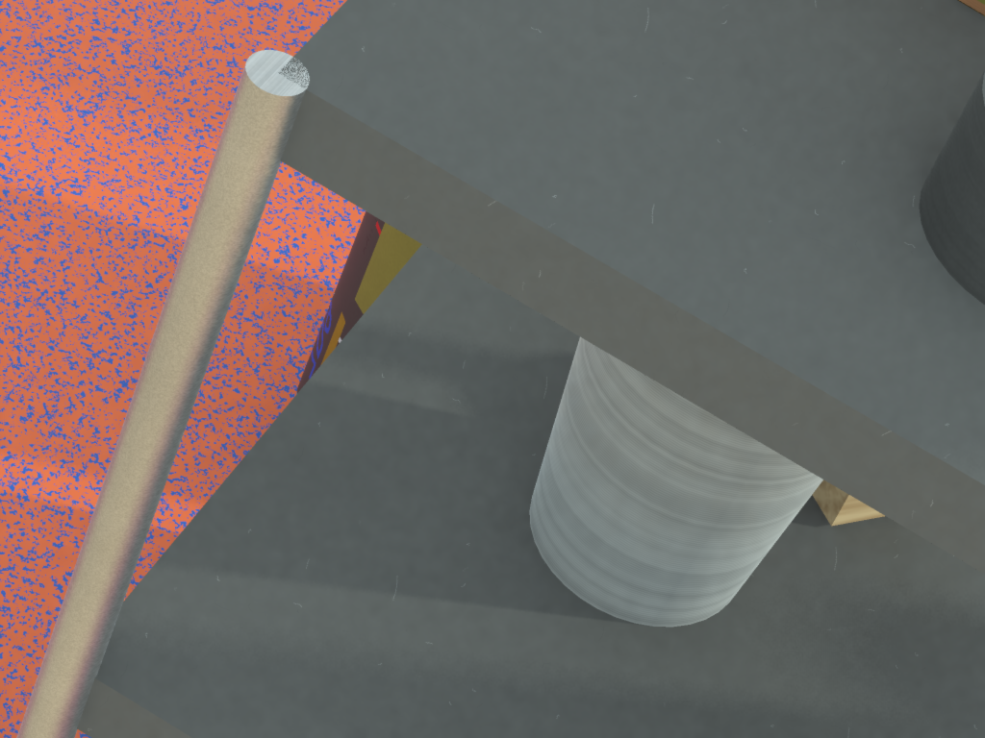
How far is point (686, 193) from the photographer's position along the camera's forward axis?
62.5cm

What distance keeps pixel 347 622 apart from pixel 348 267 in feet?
0.873

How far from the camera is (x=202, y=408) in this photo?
3.443 ft

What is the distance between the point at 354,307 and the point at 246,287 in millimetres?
88

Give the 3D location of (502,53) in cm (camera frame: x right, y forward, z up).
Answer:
(0.2, 63.6, 5.7)

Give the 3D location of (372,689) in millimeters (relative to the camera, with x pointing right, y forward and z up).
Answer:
(-25, 751, -68)

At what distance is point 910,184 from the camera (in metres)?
0.645

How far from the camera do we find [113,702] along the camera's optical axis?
2.404 ft

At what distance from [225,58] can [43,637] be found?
0.256 meters

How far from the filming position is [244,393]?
1059 millimetres

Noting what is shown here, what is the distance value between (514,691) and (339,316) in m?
0.275

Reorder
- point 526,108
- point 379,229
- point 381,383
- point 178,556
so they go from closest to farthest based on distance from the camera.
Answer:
point 526,108 < point 178,556 < point 381,383 < point 379,229

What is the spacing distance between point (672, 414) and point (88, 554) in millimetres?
124

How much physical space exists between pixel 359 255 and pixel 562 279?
395mm

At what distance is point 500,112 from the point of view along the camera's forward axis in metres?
0.625

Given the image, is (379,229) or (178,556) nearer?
(178,556)

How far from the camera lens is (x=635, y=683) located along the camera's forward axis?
0.774m

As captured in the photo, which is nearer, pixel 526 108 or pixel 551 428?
pixel 526 108

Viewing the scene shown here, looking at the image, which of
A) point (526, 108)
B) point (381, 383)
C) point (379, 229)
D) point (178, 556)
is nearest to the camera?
point (526, 108)

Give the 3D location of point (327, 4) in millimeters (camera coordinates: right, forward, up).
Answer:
(-55, 1190, 122)

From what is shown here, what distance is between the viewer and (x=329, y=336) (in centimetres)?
102.6

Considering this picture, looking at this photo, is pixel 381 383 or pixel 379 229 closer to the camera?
pixel 381 383

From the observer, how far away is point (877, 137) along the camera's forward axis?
0.652m
